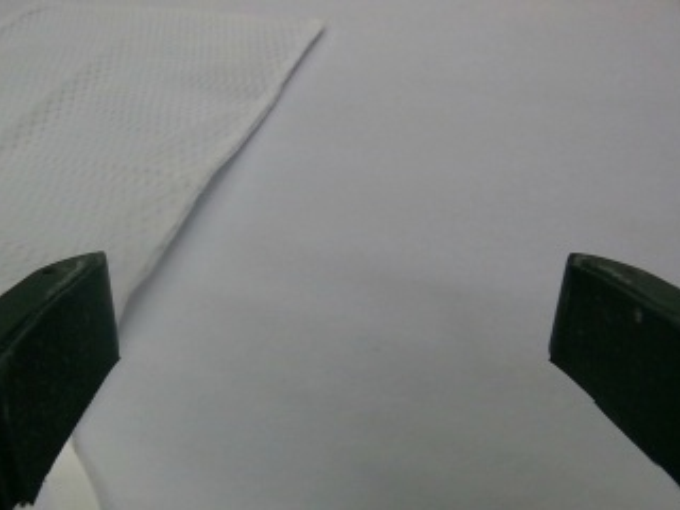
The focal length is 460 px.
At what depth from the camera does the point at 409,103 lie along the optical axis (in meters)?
0.27

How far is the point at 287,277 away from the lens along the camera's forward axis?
0.613 ft

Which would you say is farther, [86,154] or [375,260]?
[86,154]

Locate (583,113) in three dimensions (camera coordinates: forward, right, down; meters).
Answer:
(0.247, 0.125, -0.073)

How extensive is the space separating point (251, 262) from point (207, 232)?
30 mm

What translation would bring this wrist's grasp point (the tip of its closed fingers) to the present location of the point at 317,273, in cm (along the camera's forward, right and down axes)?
(7.5, -1.0, 0.1)

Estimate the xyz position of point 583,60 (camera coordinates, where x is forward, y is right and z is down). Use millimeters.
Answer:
(282, 143, -115)

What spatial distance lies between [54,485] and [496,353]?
148mm

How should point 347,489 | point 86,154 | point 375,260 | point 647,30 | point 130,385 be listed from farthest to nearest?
point 647,30 > point 86,154 > point 375,260 > point 130,385 > point 347,489

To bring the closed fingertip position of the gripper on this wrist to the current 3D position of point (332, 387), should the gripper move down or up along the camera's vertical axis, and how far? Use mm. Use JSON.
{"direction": "down", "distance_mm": 38}

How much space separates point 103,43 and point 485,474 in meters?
0.39

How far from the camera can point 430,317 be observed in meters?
0.17

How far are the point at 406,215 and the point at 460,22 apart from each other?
198 millimetres

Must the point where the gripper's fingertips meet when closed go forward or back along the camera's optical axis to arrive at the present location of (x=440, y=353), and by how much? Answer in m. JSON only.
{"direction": "forward", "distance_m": 0.048}

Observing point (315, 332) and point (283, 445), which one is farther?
point (315, 332)

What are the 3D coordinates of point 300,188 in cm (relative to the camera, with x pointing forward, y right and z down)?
(22.3, -1.9, -3.2)

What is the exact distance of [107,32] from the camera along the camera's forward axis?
0.36 meters

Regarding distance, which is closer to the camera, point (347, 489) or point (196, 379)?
point (347, 489)

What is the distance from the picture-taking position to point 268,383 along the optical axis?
0.514 ft

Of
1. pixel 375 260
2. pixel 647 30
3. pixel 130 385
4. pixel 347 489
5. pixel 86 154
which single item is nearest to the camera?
pixel 347 489

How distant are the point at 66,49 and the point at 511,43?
32.7 centimetres

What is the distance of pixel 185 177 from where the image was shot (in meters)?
0.23

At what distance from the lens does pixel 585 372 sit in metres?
0.09

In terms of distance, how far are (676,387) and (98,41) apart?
16.27 inches

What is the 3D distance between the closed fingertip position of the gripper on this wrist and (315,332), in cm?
6.1

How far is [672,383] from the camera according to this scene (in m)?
0.07

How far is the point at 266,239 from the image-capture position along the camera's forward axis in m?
0.20
